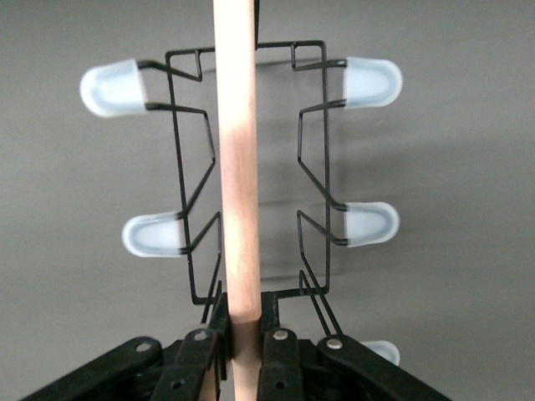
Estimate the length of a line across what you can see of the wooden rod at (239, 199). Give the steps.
Physical size ~ 1.3 cm
Opposite edges: (222, 200), (257, 199)
Size in the image = sqrt((257 - 222)**2 + (200 - 199)**2) = 35 px
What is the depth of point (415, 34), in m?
0.298
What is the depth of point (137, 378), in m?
0.104
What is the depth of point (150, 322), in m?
0.406
